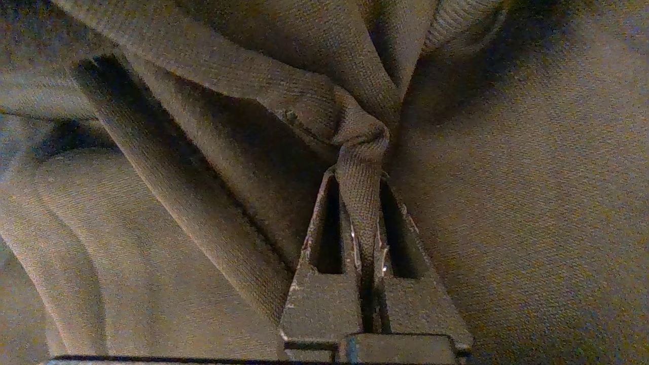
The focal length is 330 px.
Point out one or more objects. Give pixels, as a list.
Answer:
- garment (363,152)

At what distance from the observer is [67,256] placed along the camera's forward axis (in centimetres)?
15.3
